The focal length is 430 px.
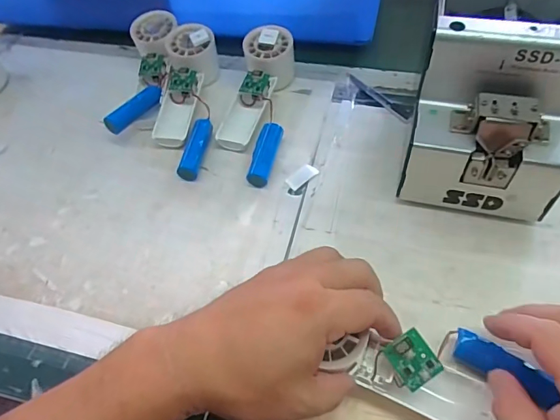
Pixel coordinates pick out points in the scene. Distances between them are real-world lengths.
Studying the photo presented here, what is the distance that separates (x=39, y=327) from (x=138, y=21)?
36.1 centimetres

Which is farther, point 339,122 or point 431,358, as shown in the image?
point 339,122

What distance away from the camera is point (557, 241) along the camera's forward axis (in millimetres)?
379

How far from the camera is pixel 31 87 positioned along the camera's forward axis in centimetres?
54.7

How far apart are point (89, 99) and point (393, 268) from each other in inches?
16.05

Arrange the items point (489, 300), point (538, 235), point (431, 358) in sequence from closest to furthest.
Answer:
point (431, 358)
point (489, 300)
point (538, 235)

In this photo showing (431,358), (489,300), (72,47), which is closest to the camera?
(431,358)

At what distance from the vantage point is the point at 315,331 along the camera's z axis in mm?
248

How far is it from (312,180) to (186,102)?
0.603ft

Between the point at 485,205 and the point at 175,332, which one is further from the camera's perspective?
the point at 485,205

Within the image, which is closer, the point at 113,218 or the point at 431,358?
the point at 431,358

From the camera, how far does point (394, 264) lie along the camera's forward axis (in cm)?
37.8

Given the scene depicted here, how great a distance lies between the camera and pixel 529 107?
0.33 m

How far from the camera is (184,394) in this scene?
234mm

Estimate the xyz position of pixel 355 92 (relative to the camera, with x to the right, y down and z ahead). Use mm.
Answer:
(89, -138, 510)

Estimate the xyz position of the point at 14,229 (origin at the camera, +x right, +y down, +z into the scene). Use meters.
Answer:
(-0.262, 0.019, 0.425)

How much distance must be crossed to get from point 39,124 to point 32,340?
266mm

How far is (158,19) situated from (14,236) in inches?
11.63

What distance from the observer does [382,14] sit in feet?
1.75

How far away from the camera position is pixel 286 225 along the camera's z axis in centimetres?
40.7

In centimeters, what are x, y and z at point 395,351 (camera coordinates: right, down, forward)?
(7.6, 9.3, 28.5)

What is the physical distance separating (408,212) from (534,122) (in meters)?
0.13

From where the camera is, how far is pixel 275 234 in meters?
0.40
